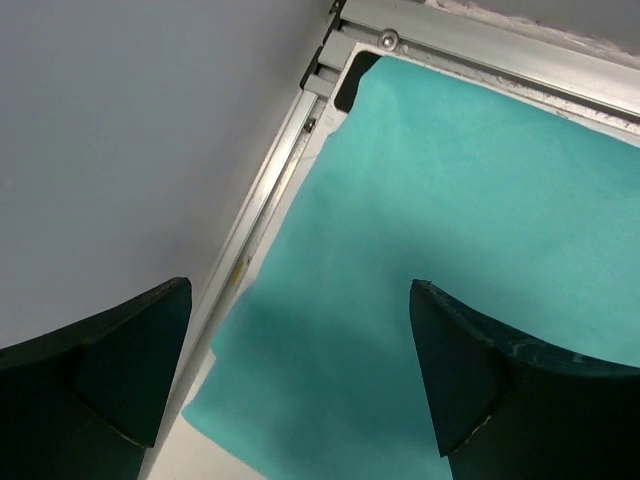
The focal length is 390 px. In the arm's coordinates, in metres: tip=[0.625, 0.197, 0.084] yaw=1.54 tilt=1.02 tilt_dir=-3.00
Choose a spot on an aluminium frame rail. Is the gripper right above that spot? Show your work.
Aluminium frame rail: at (480, 45)
Spot straight below the gripper: (334, 287)
Offset right in the image ~ 0.076 m
Offset up in the image ~ 0.118 m
Image right, in the arm's axes = (cos(yaw), sin(yaw)) = (cos(1.54), sin(1.54)) = (0.031, 1.000)
Image up, in the arm's axes = (-sin(yaw), cos(yaw)) = (-1.000, 0.031)
Move = offset right * image right + offset up * image up = 0.076 * (0.031, 1.000) + 0.118 * (-1.000, 0.031) = (-0.116, 0.080) m
Goal = tip + move = (0.625, 0.197) + (-0.116, 0.080) = (0.509, 0.277) m
Length of the move = sqrt((-0.116)**2 + 0.080**2) = 0.141 m
Lined up (within 0.02 m)? 0.141 >= 0.02, so no
